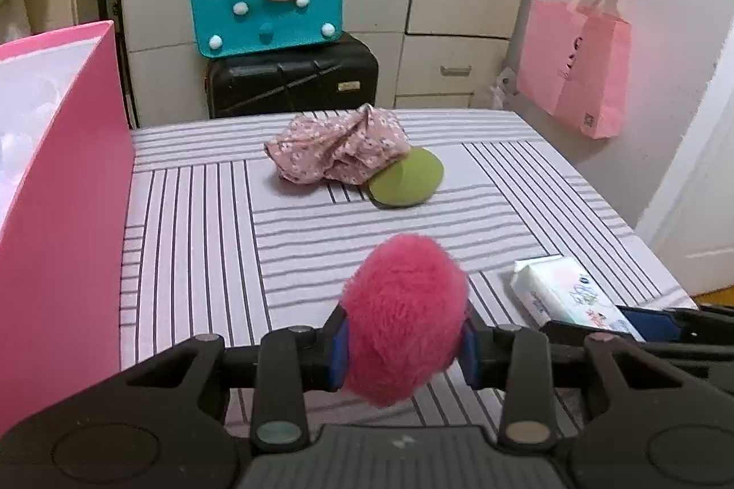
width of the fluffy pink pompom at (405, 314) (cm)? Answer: 3.8 cm
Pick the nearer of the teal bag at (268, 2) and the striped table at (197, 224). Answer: the striped table
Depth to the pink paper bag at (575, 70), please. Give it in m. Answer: 0.858 m
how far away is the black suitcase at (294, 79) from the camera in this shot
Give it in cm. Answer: 79.0 cm
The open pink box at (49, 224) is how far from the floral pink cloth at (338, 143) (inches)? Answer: 6.6 in
